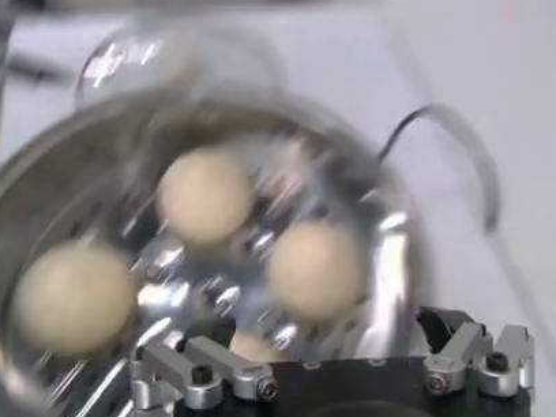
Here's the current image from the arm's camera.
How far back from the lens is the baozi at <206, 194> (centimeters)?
34.9 centimeters

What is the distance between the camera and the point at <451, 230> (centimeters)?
56.5 centimeters

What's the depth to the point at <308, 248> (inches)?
12.7 inches

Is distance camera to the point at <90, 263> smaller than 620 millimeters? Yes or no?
yes

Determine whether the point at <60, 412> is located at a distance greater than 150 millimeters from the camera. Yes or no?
yes

